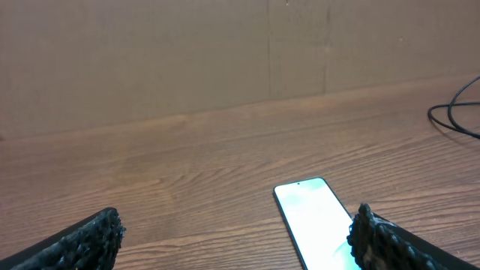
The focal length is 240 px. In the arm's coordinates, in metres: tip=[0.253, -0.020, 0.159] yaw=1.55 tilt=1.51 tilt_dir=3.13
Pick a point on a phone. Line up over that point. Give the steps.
Phone: at (317, 218)
Where the gripper would land: below the picture
Gap right in the picture ~ 0.079 m
Gap up in the picture ~ 0.141 m
Picture right, in the arm's axes = (cos(yaw), sin(yaw)) = (cos(1.55), sin(1.55)) = (0.021, 1.000)
Picture up, in the arm's axes = (-sin(yaw), cos(yaw)) = (-1.000, 0.021)
Move = gap right * picture right + gap up * picture up = 0.079 * (0.021, 1.000) + 0.141 * (-1.000, 0.021) = (-0.139, 0.082) m
New position = tip + move = (0.253, -0.020) + (-0.139, 0.082) = (0.114, 0.062) m
Length of the move = sqrt((-0.139)**2 + 0.082**2) = 0.161 m
Already lined up (within 0.02 m)? 0.161 >= 0.02, so no
